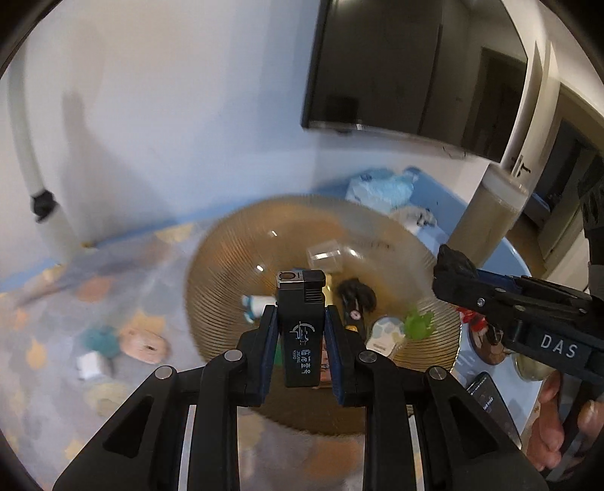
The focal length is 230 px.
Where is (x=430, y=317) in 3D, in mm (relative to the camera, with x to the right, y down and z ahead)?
(145, 71, 220)

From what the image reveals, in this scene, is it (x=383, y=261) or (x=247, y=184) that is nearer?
(x=383, y=261)

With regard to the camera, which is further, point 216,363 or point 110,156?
point 110,156

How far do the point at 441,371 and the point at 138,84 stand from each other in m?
0.37

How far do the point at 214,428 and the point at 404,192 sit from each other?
1.634ft

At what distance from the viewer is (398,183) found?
43.0 cm

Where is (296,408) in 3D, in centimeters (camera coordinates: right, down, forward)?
(-0.2, 11.4, 14.3)

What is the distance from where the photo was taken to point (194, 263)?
193 millimetres

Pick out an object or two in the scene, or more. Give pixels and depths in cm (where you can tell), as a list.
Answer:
- white card (383, 335): 22.3 cm
- clear small cup (325, 260)
- white-and-blue toy (257, 306)
- ribbed amber glass plate (226, 241)
- black lighter (301, 333): 11.0 cm
- white cube (88, 365)

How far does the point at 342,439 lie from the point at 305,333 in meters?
0.14

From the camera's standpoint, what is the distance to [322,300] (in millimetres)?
108

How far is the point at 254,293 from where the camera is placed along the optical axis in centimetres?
24.3

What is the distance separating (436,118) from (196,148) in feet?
1.36

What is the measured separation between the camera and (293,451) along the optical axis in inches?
5.84

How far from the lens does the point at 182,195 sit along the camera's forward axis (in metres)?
0.33

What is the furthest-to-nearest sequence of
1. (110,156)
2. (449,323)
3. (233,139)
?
(233,139), (110,156), (449,323)

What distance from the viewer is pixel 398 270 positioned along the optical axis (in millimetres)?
285

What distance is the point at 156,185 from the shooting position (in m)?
0.29
